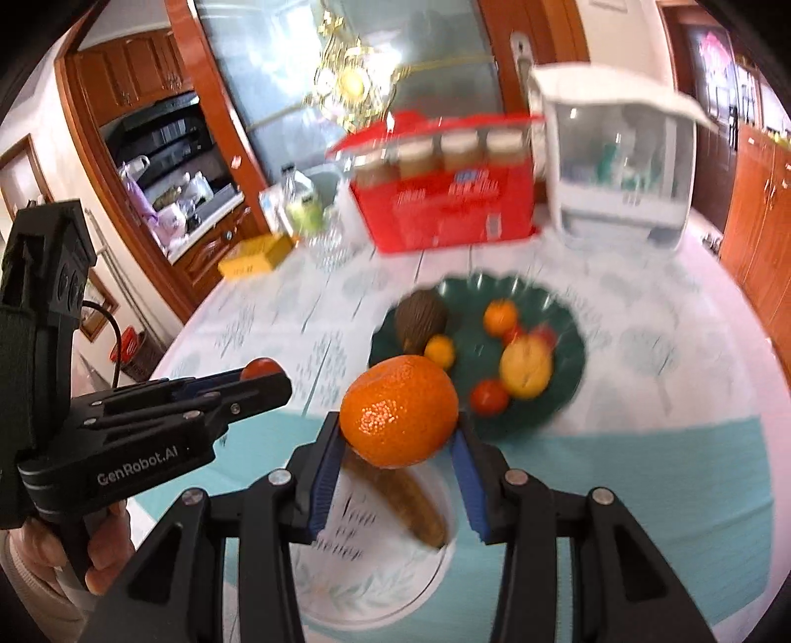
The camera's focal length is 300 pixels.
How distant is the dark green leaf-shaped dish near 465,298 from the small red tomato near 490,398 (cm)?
16.4
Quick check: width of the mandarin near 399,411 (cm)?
4.3
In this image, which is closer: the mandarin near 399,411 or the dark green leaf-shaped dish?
mandarin
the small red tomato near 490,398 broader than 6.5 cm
No
